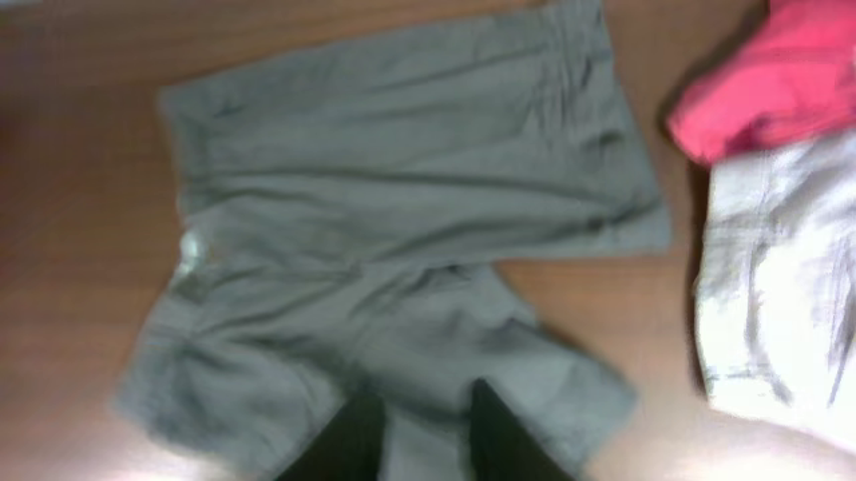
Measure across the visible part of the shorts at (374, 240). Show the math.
Actual size: about 53.6 cm
Edges: (182, 240), (669, 240)
Size in the image = 669 - 182 = 487 px
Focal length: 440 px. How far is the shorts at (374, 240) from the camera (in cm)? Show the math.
Depth = focal length * actual size / size in the image = 440 * 53.6 / 487 = 48.4 cm
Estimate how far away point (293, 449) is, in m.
0.46
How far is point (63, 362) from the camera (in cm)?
54.1
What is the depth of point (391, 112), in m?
0.48
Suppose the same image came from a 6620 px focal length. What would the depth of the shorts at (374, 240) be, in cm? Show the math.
Depth = focal length * actual size / size in the image = 6620 * 53.6 / 487 = 728.6 cm
